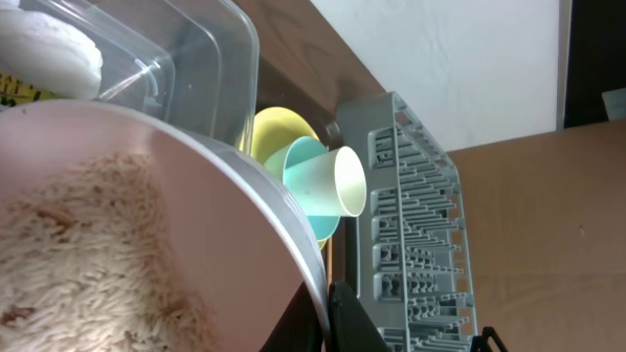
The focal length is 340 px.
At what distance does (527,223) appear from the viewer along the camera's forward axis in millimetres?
975

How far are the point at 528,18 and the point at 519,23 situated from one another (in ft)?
0.047

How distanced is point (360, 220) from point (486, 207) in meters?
0.719

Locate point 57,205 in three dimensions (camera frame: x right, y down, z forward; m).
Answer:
(-0.085, 0.010, 0.114)

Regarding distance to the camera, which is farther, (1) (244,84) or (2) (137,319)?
(1) (244,84)

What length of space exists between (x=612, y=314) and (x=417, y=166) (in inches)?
26.32

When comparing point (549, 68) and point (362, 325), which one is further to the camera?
point (549, 68)

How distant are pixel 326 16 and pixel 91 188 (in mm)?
561

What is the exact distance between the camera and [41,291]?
0.370ft

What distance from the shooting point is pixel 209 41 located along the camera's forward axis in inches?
10.31

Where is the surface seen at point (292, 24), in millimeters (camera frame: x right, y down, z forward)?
(-30, -224, 504)

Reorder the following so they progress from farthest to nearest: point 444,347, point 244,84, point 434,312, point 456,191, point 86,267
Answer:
point 456,191
point 434,312
point 444,347
point 244,84
point 86,267

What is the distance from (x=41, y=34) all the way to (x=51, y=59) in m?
0.013

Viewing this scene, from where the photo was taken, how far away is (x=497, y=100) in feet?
2.755

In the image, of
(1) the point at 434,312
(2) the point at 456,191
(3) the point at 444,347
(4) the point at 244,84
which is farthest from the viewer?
(2) the point at 456,191

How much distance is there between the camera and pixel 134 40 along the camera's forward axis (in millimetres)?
274

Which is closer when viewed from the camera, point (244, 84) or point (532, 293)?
point (244, 84)

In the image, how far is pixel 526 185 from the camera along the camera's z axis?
3.287 ft

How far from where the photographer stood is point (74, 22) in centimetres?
24.3

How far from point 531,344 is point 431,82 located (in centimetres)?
74.9

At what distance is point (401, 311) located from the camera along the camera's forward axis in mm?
438

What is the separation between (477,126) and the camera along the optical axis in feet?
3.178

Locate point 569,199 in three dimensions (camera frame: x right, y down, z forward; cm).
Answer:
(72.7, 6.7, 93.5)
